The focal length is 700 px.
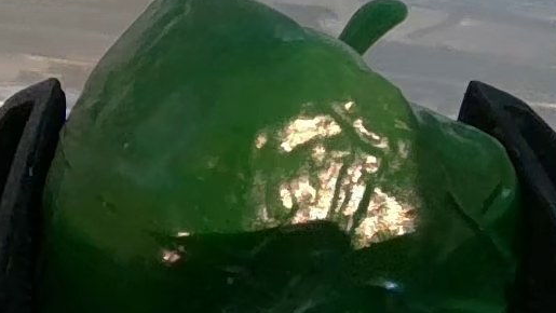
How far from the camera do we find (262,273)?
3.23 inches

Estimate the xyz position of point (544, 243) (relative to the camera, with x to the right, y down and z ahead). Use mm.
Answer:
(34, 11, 95)

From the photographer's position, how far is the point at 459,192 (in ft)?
0.303

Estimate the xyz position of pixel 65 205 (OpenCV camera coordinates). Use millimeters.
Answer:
(-27, 6, 87)

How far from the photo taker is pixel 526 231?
100 mm

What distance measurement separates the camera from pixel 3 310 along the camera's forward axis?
0.078m

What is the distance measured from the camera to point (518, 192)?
0.100 metres

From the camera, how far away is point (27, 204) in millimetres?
91

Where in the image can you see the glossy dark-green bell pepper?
(258, 244)

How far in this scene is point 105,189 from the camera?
0.084 meters

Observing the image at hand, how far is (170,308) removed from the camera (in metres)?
0.082
